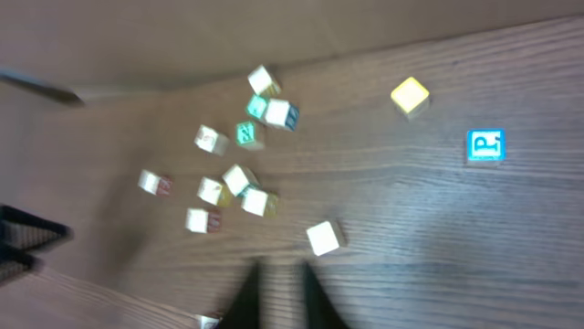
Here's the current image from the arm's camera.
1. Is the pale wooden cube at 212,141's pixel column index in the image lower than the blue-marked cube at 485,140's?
yes
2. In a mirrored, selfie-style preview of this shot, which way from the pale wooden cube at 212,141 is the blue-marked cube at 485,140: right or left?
left
